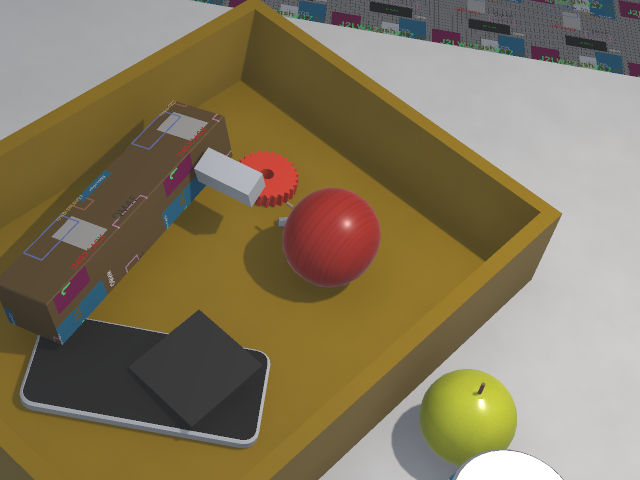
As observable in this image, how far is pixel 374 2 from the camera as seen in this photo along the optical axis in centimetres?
231.5

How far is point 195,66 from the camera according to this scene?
36.96 inches

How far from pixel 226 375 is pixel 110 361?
0.08 meters

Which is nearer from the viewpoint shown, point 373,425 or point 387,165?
point 373,425

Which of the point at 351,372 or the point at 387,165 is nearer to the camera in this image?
the point at 351,372

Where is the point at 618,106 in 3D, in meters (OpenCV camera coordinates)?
(0.260, -0.116, 1.068)

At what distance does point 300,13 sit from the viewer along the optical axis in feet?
7.41

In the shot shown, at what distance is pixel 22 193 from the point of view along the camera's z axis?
2.824ft

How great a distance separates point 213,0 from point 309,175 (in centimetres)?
136.2

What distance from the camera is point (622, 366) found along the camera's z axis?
0.88 meters

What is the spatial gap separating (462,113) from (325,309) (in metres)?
0.25

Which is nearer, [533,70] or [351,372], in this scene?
[351,372]

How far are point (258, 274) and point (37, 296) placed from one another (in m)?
0.17

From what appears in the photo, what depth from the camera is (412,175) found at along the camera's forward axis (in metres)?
0.93

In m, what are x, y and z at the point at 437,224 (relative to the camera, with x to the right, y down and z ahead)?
(0.090, -0.012, 0.938)

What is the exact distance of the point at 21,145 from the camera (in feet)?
2.71

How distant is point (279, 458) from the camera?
699 mm

